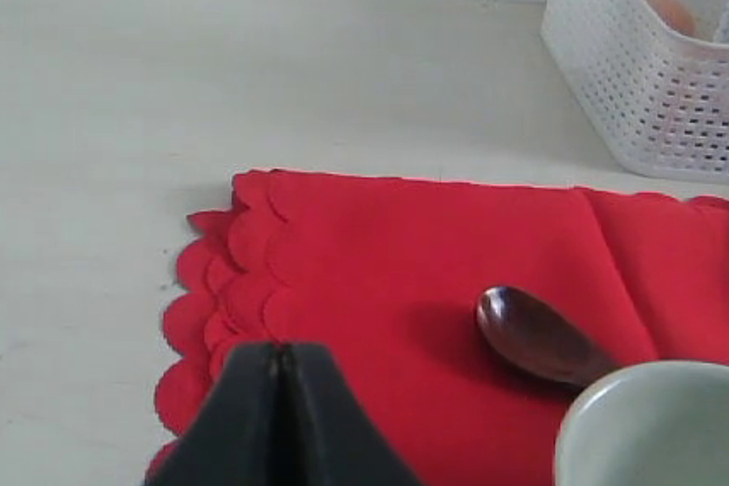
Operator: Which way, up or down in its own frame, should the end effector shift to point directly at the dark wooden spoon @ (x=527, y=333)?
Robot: It's down.
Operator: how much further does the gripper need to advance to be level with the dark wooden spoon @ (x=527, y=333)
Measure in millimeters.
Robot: About 209 mm.
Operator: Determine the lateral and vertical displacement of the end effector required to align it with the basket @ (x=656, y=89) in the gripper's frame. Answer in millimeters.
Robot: Move the gripper 205 mm right and 43 mm down.
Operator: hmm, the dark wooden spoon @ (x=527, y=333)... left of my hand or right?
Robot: right
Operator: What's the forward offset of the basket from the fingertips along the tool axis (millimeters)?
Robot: I'd say 345 mm.
